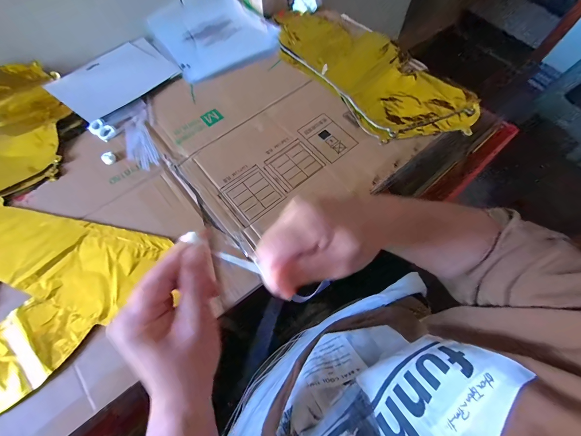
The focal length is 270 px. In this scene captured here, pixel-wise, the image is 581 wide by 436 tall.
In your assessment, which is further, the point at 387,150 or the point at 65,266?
the point at 387,150

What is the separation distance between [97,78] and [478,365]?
2.381ft

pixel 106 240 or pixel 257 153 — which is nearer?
pixel 106 240

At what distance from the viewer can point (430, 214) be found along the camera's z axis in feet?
0.937

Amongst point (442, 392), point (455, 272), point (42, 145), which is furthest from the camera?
point (42, 145)

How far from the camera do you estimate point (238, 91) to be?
51.6 cm

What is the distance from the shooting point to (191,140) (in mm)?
469

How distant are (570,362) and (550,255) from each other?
9.4cm

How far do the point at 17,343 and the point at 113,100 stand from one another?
16.26 inches

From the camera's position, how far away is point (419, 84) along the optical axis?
0.540 m

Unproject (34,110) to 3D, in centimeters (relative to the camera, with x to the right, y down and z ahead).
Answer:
(-51.0, -21.4, 52.6)

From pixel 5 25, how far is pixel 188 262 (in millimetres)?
669

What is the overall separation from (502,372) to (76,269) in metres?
0.481

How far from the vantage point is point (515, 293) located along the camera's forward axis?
0.234 metres

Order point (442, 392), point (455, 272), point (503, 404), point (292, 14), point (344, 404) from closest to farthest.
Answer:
point (503, 404), point (442, 392), point (344, 404), point (455, 272), point (292, 14)

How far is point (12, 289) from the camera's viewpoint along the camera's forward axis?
358mm

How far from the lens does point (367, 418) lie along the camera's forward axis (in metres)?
0.226

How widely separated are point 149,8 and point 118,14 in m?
0.065

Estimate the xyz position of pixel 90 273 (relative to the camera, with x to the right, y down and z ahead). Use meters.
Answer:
(-0.276, 0.076, 0.366)

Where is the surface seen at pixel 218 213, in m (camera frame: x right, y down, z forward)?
(-0.112, -0.007, 0.414)

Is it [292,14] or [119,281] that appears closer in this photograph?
[119,281]

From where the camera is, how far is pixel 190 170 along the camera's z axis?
443 millimetres

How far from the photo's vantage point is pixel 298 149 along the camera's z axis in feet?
1.522
